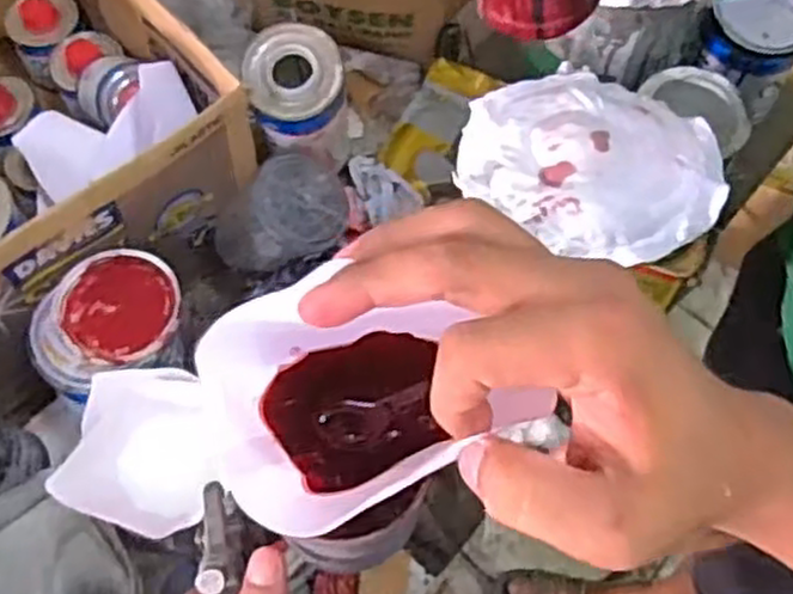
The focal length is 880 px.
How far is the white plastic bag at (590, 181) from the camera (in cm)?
59.1
